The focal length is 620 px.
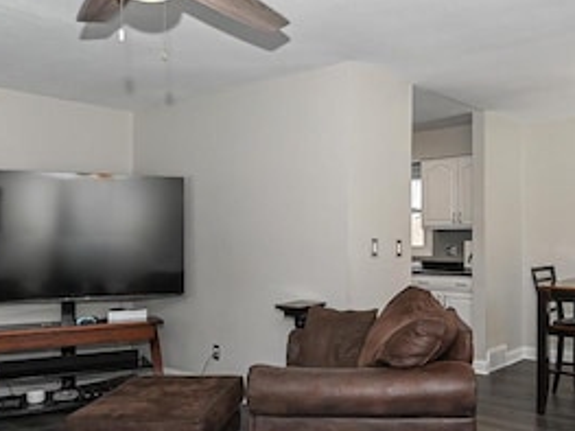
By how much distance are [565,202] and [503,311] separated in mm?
1255

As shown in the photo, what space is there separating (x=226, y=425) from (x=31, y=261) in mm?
2349

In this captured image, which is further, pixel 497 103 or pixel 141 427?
pixel 497 103

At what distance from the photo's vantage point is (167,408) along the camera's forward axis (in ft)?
10.1

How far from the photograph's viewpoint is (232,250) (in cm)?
500

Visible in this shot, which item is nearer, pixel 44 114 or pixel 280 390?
pixel 280 390

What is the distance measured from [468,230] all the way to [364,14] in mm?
4088

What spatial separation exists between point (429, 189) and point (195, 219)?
2771mm

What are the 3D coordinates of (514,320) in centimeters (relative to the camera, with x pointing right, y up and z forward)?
(231, -106, 598)

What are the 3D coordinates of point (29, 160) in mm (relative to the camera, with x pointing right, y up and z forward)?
(-2090, 431, 5433)

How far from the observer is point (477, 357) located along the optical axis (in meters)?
5.47

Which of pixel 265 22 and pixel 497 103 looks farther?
pixel 497 103

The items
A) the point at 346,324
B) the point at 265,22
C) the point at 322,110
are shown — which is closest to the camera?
the point at 265,22

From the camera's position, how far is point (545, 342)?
3.93 m

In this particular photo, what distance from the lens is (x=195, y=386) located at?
11.2ft

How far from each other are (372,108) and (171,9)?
5.15 ft

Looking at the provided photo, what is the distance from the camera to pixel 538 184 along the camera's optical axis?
6124mm

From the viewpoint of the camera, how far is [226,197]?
5.07m

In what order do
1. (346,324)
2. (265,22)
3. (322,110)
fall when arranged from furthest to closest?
(322,110)
(346,324)
(265,22)

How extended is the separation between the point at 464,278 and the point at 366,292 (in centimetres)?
178

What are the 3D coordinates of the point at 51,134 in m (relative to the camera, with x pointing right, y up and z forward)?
(-1.95, 0.66, 5.55)

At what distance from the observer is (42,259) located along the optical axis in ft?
16.0

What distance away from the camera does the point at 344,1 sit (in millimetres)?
3187
